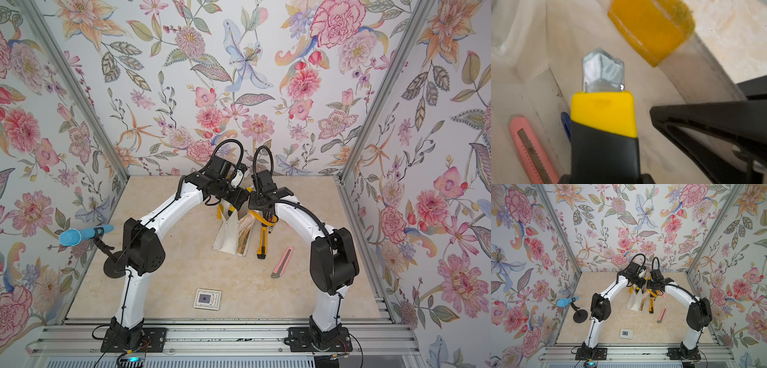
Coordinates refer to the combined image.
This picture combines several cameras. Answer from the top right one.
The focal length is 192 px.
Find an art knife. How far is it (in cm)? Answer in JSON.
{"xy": [604, 118], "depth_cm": 8.5}
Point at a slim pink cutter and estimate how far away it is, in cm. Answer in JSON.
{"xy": [533, 157], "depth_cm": 24.8}
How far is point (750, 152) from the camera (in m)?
0.086
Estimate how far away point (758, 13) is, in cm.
41.4
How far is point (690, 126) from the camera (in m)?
0.109
